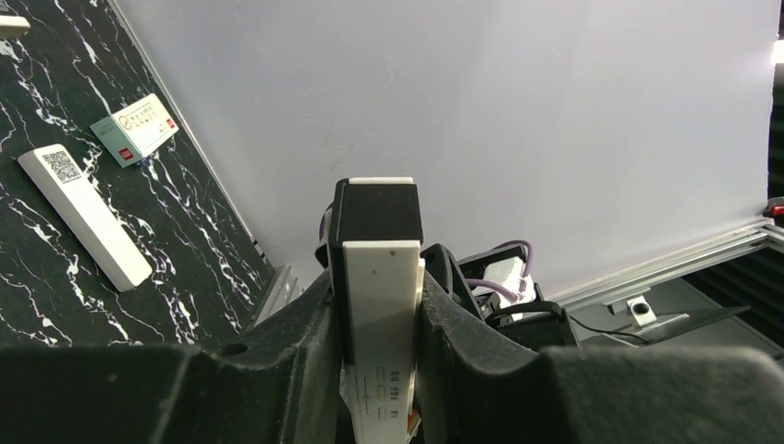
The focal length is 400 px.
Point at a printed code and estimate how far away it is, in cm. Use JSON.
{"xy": [58, 159], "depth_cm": 36.1}
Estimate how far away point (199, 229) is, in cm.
57.1
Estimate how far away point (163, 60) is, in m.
0.669
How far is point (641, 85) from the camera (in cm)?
67.4
